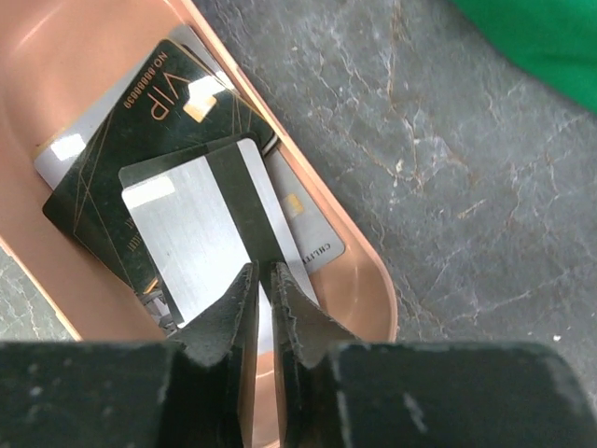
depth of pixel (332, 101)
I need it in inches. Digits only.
6
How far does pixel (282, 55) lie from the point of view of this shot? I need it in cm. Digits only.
16
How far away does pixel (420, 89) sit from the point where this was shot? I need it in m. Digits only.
0.16
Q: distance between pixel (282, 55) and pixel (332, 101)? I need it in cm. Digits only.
3
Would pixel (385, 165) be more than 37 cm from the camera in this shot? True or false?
false
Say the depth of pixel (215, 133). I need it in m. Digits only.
0.15
